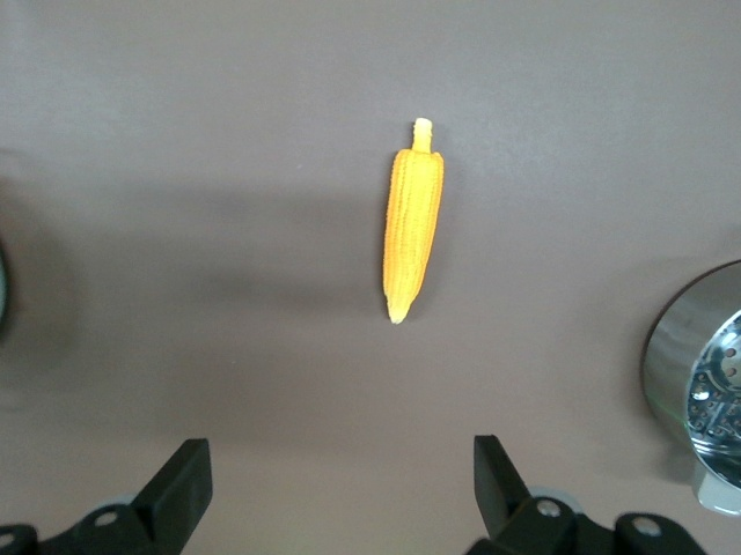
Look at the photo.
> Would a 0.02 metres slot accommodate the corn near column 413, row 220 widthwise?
No
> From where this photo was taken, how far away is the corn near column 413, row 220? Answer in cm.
The camera is 43.6 centimetres from the corn near column 413, row 220.
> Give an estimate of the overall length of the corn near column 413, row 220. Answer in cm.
I'd guess 20.9 centimetres.
